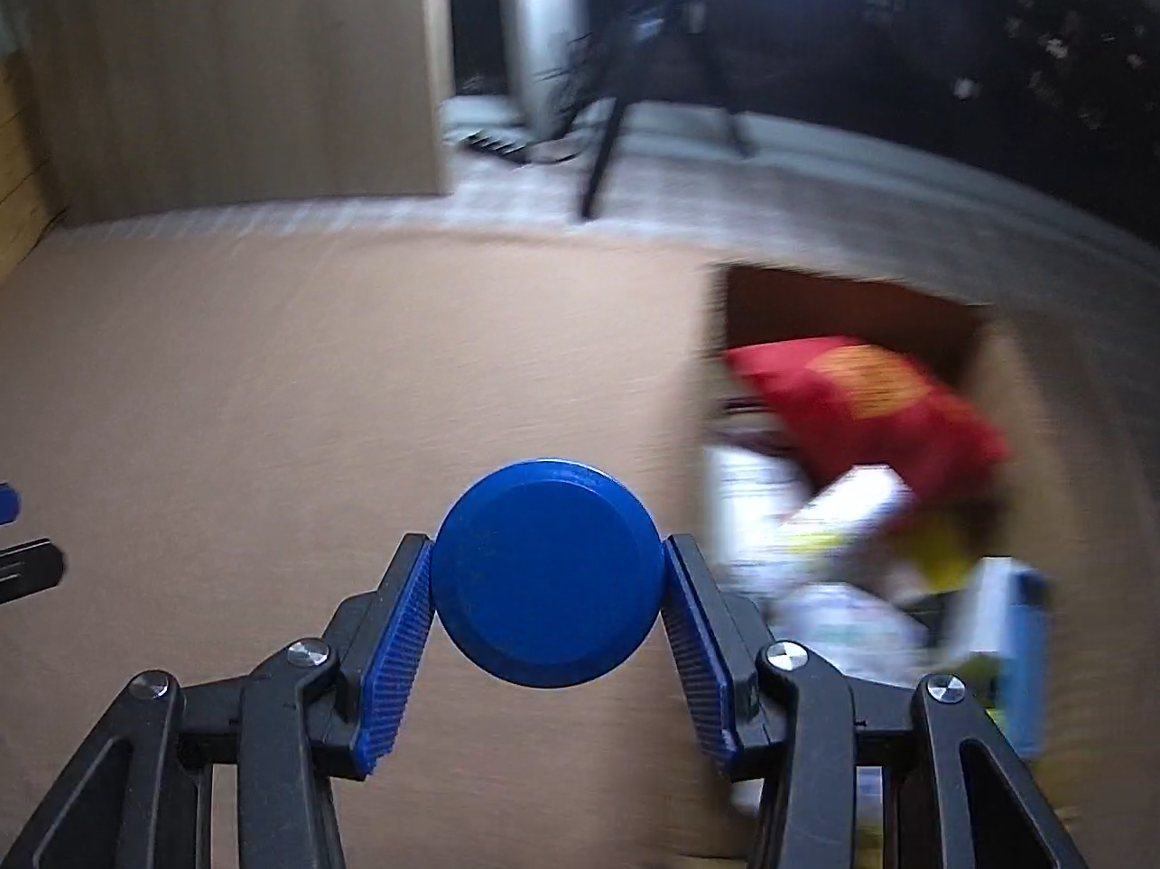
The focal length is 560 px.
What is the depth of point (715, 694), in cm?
6.9
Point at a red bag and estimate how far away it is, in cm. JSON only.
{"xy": [856, 402], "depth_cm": 19.3}
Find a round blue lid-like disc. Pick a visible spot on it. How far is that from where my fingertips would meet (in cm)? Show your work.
Where the fingertips would meet: at (548, 556), depth ~ 12.9 cm
Round blue lid-like disc: at (550, 558), depth ~ 10.1 cm
Forward = object depth - fingertip depth = 10.1 - 12.9 = -2.8 cm
Right of the fingertips ~ 0.0 cm
Down from the fingertips ~ -0.8 cm
Straight-line distance = sqrt(forward**2 + right**2 + down**2) = sqrt((-2.8)**2 + 0.0**2 + (-0.8)**2) = 2.9 cm
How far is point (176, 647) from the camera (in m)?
0.209
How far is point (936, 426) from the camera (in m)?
0.187
